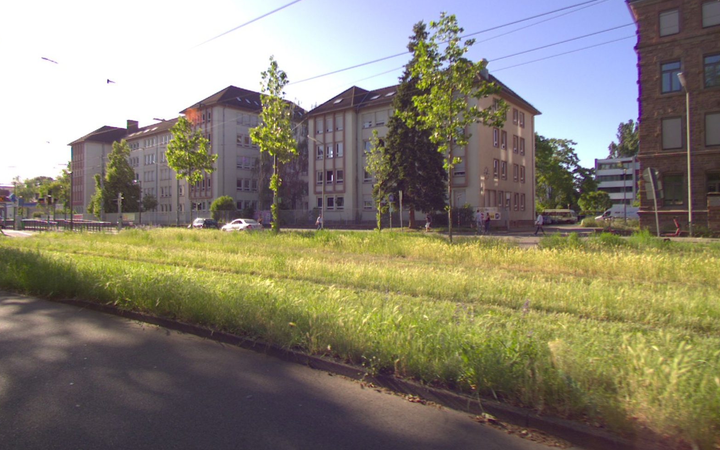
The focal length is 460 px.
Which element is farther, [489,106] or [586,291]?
[489,106]

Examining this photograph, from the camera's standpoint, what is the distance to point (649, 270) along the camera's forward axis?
1053cm

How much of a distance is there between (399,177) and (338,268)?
33455mm

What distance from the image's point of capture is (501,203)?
2007 inches

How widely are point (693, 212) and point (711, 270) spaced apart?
2660cm

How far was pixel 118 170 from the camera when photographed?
75966mm

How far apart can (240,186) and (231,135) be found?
42.6 ft

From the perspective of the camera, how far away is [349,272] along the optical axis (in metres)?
9.73

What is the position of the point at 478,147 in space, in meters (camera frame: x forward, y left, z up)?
(45.70, -11.52, 7.45)

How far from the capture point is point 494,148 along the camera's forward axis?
49093 millimetres

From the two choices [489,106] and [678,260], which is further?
[489,106]

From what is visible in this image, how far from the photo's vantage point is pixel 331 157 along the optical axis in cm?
5743

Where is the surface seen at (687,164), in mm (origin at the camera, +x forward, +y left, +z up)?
(32299, -21857, 3992)

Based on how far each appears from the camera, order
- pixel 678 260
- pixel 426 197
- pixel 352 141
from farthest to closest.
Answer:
pixel 352 141
pixel 426 197
pixel 678 260

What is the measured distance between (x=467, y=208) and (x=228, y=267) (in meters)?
34.7

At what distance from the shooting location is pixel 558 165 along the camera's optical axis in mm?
76555

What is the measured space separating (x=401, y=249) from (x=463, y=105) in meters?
5.77

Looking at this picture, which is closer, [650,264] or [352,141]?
[650,264]

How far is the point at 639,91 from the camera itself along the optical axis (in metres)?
33.7

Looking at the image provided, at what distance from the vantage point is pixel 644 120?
110 feet

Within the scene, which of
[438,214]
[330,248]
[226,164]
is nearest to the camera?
[330,248]

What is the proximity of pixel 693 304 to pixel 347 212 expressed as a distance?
4958 centimetres

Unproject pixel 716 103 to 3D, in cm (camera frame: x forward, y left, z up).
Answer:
(3121, -2299, 766)
